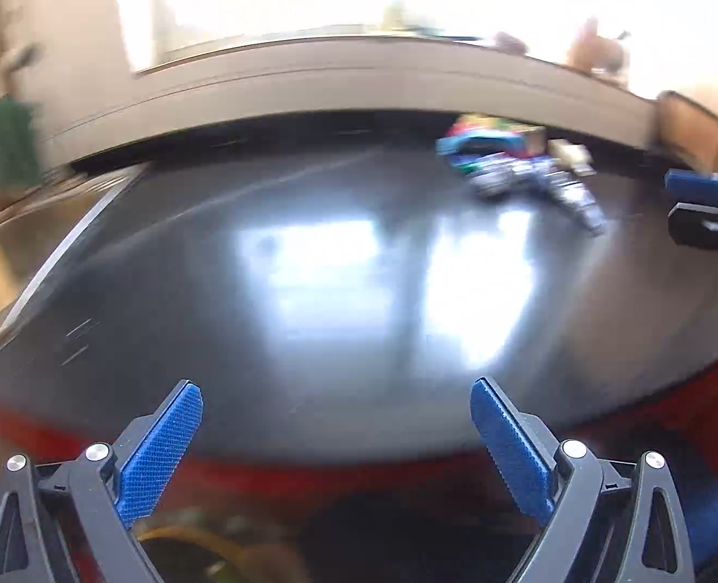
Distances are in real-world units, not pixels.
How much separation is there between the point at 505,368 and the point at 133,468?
20.0cm

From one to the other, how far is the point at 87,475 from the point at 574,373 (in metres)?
0.250

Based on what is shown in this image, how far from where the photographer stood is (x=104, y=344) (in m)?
0.198

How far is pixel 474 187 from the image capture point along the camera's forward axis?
375 millimetres

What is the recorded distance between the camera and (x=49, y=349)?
188 millimetres

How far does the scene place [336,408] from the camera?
0.578 feet

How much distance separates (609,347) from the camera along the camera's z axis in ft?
0.658

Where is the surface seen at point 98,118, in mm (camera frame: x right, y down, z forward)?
(-496, -338, 430)

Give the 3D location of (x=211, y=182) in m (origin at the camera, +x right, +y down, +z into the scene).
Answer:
(-0.194, -0.145, 0.393)

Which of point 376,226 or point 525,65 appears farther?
point 525,65

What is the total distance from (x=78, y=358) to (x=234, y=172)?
31.9 cm

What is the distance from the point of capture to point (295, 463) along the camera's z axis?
0.498ft

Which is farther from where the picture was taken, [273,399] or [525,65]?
[525,65]

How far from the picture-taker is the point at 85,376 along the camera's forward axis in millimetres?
175

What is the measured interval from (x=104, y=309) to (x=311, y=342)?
189 millimetres

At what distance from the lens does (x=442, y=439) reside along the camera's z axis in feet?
0.532

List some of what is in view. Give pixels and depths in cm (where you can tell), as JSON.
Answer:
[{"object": "glossy black countertop", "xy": [331, 272], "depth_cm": 25.8}, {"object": "steel sink", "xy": [39, 213]}]
